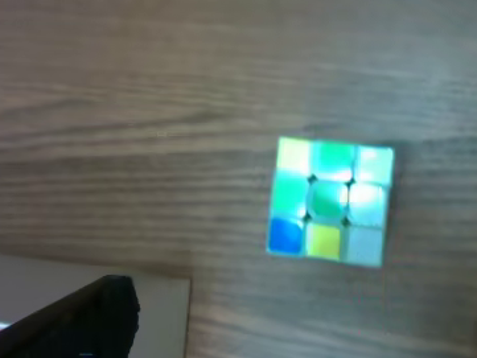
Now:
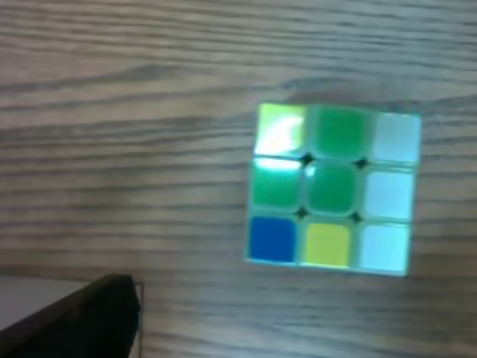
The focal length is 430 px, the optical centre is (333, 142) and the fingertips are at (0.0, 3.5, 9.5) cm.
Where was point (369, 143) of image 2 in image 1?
[357, 169]
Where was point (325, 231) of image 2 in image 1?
[323, 232]
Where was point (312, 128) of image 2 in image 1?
[315, 157]
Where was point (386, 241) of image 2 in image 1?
[366, 240]
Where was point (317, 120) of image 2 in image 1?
[319, 151]
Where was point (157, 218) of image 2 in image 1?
[207, 226]
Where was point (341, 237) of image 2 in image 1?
[334, 236]
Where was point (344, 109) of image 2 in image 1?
[341, 143]
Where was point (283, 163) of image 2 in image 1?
[294, 181]
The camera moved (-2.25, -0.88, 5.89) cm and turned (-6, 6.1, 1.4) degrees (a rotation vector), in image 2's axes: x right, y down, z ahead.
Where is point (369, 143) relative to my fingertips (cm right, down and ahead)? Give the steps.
Same point in image 1: (357, 169)
Lens distortion: small
Without the rotation = (357, 169) rotated by (6, -6.1, -1.4) degrees = (311, 124)
Shift in x = 311 - 369 = -58 px
Pixels from centre = 311 - 333 = -22 px
Depth = (focal length * move right - pixels from centre * move ahead) / shift = (430 * (-2.25) - (-22) * 5.89) / (-58) = (-967.5 - (-129.58)) / (-58) = -837.92 / (-58) = 14.4 cm
Right of the camera = (x - centre x) * depth / focal length = (369 - 333) * 14.4 / 430 = 1.2 cm
Down from the camera = (y - centre y) * depth / focal length = (143 - 142) * 14.4 / 430 = 0.0 cm
Offset = (right, down, depth) - fingertips = (1.2, 0.0, 14.4) - (0.0, 3.5, 9.5) = (1.2, -3.5, 4.9) cm
Between the fingers? no
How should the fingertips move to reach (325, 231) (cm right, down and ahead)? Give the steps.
Same point in image 1: (323, 232)
Lens distortion: small
Without the rotation = (323, 232) rotated by (6, -6.1, -1.4) degrees = (279, 187)
Shift in x = 279 - 325 = -46 px
Pixels from centre = 279 - 333 = -54 px
Depth = (focal length * move right - pixels from centre * move ahead) / shift = (430 * (-2.25) - (-54) * 5.89) / (-46) = (-967.5 - (-318.06)) / (-46) = -649.44 / (-46) = 14.1 cm
Right of the camera = (x - centre x) * depth / focal length = (325 - 333) * 14.1 / 430 = -0.3 cm
Down from the camera = (y - centre y) * depth / focal length = (231 - 142) * 14.1 / 430 = 2.9 cm
Offset = (right, down, depth) - fingertips = (-0.3, 2.9, 14.1) - (0.0, 3.5, 9.5) = (-0.3, -0.6, 4.6) cm
Between the fingers? no
